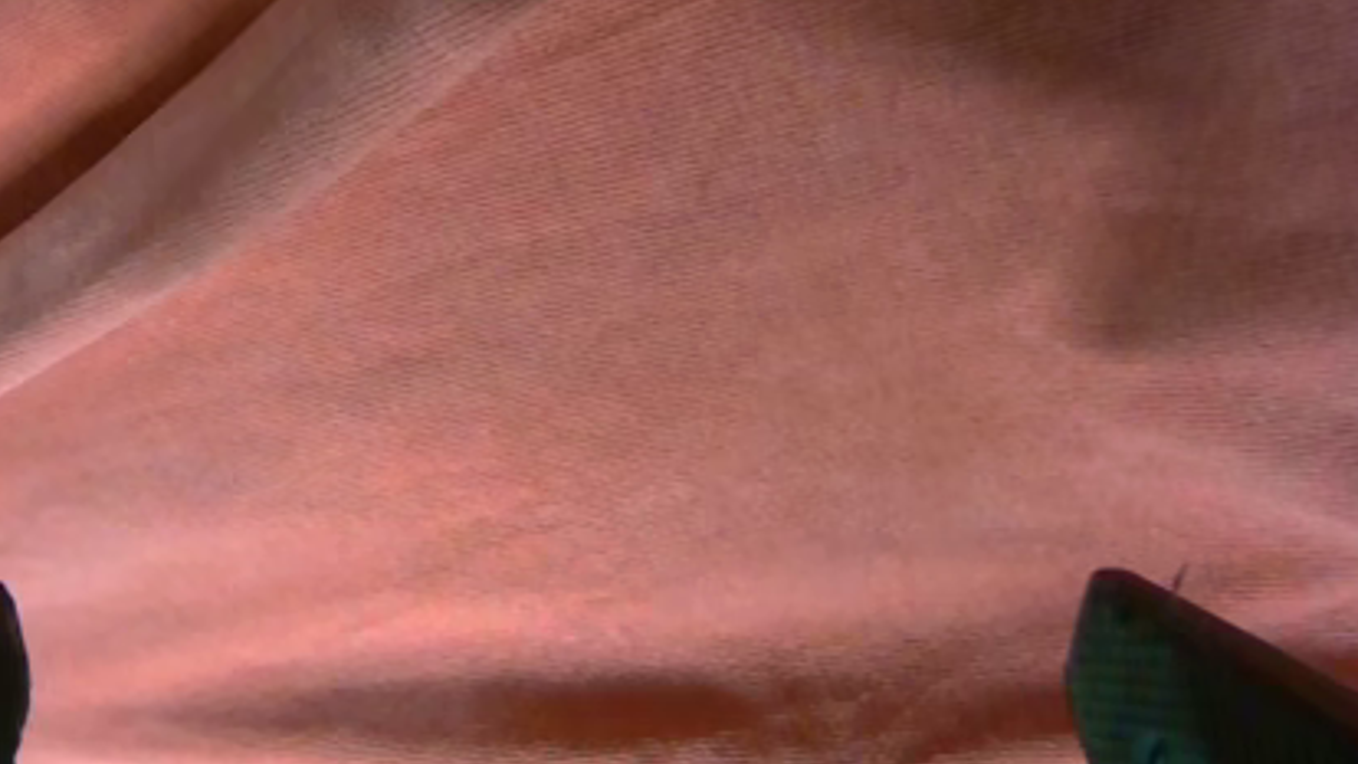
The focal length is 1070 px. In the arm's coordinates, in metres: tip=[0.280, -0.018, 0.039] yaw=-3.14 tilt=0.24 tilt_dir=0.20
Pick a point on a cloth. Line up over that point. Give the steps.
Cloth: pixel (523, 198)
Where the gripper would land: (633, 359)
Gap right in the picture: about -0.015 m
Gap up in the picture: about 0.021 m
Picture right, in the arm's axes = (cos(yaw), sin(yaw)) = (cos(-3.14), sin(-3.14)) = (-1.000, -0.002)
Picture up, in the arm's axes = (-sin(yaw), cos(yaw)) = (0.002, -1.000)
Move = gap right * picture right + gap up * picture up = -0.015 * (-1.000, -0.002) + 0.021 * (0.002, -1.000) = (0.015, -0.021) m
Goal = tip + move = (0.280, -0.018) + (0.015, -0.021) = (0.295, -0.039) m
Length of the move = sqrt(0.015^2 + (-0.021)^2) = 0.026 m
Lined up before the move (within 0.02 m)? 0.026 >= 0.02, so no
